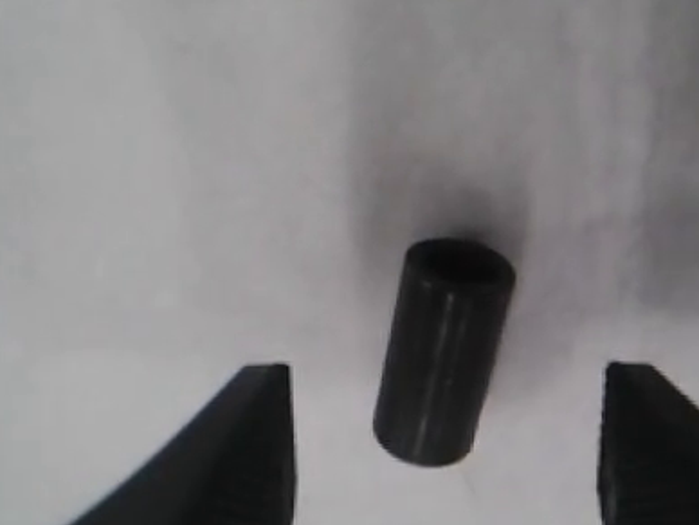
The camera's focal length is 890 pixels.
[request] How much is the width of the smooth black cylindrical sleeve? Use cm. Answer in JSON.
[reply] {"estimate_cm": 1.7}
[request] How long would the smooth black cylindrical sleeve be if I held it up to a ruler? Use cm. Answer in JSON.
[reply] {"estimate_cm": 3.7}
